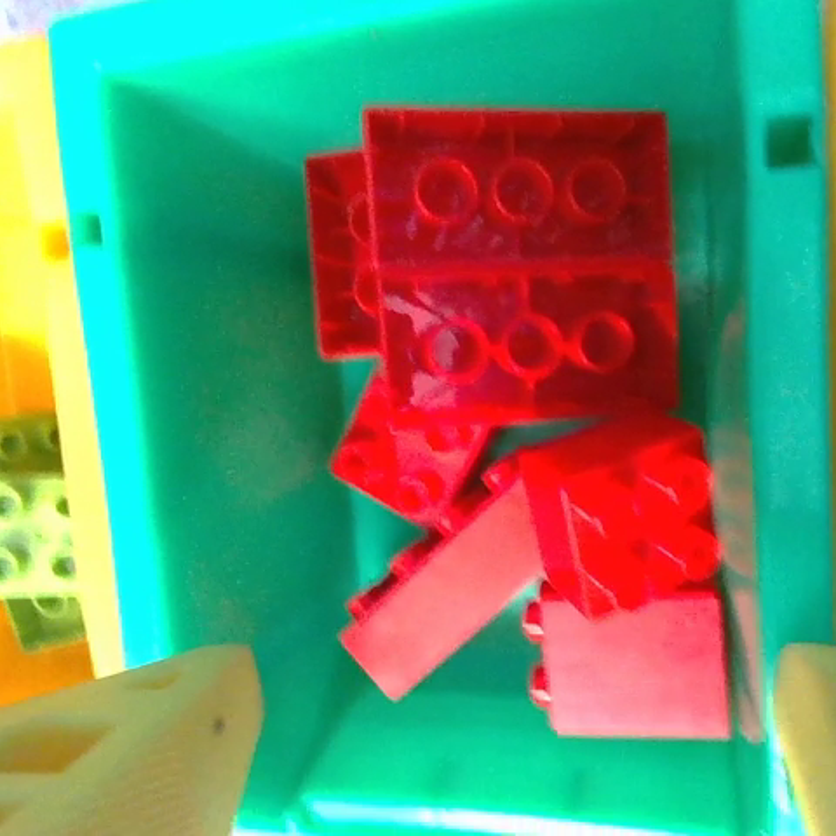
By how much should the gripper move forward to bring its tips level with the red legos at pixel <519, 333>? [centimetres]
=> 6.8cm
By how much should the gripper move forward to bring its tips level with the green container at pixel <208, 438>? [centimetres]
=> 4.9cm
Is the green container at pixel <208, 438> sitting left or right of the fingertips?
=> Left
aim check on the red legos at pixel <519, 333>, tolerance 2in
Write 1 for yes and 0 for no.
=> 1
